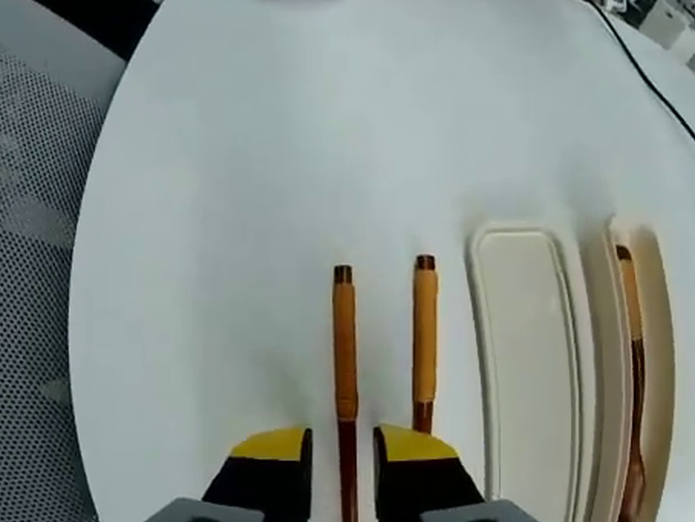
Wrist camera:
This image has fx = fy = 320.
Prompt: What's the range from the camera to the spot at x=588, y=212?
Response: 0.16 metres.

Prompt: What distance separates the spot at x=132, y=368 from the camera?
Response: 0.13 metres.

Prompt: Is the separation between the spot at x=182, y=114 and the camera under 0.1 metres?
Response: No.

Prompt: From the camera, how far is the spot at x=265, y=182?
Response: 0.15 metres.

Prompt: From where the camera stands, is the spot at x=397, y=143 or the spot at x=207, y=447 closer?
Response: The spot at x=207, y=447.

